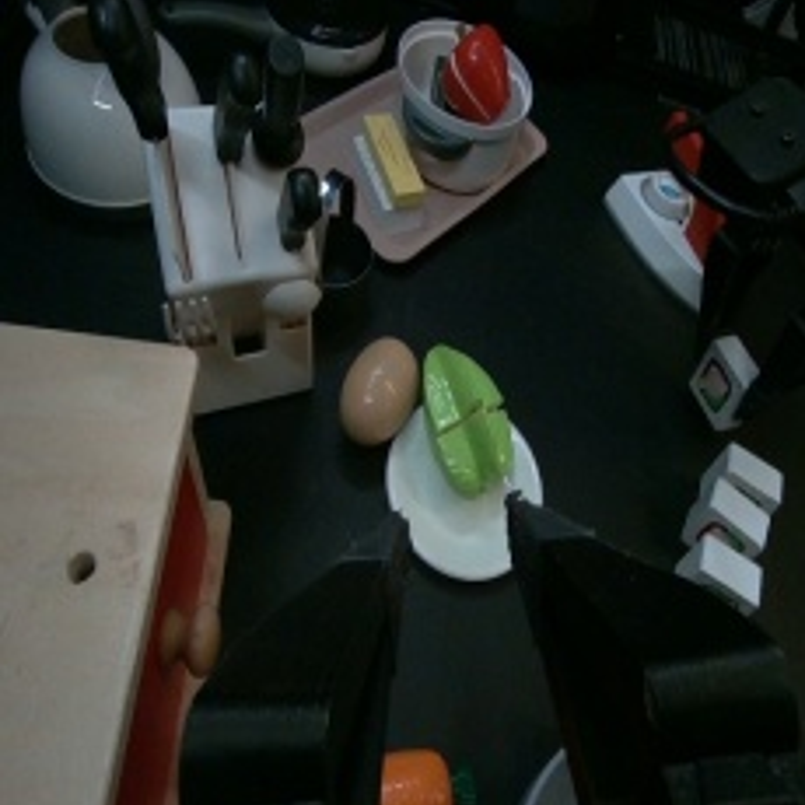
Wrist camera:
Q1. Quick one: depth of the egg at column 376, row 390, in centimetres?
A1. It's roughly 35.3 centimetres from the lens.

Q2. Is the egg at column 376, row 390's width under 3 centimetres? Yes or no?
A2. no

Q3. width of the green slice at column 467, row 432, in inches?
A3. Around 2.0 inches across.

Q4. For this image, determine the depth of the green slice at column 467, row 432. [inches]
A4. About 14.0 inches.

